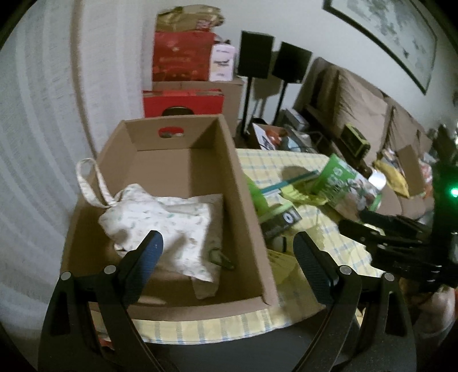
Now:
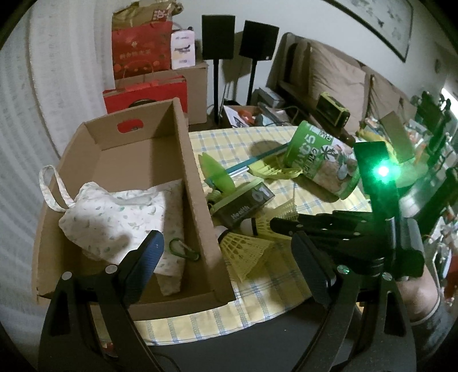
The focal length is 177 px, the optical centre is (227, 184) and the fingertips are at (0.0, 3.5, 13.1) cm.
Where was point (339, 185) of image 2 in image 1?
[357, 215]
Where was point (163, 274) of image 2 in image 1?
[203, 280]
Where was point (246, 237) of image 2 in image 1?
[278, 252]
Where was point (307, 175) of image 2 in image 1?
[330, 203]
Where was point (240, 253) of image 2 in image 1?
[274, 267]
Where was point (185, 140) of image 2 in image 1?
[234, 157]
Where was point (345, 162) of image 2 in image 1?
[365, 196]
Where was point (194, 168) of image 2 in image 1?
[245, 185]
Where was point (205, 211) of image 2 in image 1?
[256, 227]
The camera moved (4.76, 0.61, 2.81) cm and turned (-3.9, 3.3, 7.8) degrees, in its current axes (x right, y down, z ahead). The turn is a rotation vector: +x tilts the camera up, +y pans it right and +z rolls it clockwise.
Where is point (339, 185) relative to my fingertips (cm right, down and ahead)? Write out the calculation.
Match in image 1: (357, 215)
Lens distortion: too large to triangulate
Estimated depth ≈ 26.6 cm
Right of the camera ≈ 19.6 cm
Down from the camera ≈ 0.1 cm
From the fingertips = (right, down, depth) − fingertips = (19.6, 0.1, 26.6) − (0.0, 3.5, 13.1) = (19.6, -3.4, 13.5) cm
Is that point where the fingertips would close? no
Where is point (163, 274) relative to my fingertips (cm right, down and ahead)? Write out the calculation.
Match in image 1: (203, 280)
Lens distortion: too large to triangulate
Estimated depth ≈ 17.7 cm
Right of the camera ≈ -7.5 cm
Down from the camera ≈ 10.5 cm
From the fingertips = (right, down, depth) − fingertips = (-7.5, 10.5, 17.7) − (0.0, 3.5, 13.1) = (-7.5, 7.0, 4.6) cm
Is that point where the fingertips would close? no
